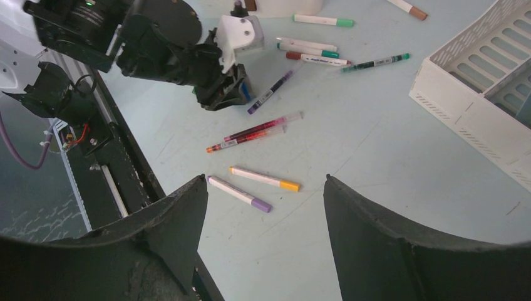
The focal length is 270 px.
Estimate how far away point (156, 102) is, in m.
0.563
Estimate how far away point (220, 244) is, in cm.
42.6
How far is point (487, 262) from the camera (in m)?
0.043
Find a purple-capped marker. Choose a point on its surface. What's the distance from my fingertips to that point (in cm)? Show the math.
Where the fingertips would meet: at (264, 181), depth ≈ 14.9 cm
Purple-capped marker: at (255, 202), depth ≈ 42.7 cm
Forward = object depth - fingertip depth = 42.7 - 14.9 = 27.8 cm
Right of the fingertips ≈ -1.8 cm
Down from the fingertips ≈ 6.4 cm
Straight-line distance = √(forward² + right² + down²) = √(27.8² + (-1.8)² + 6.4²) = 28.6 cm
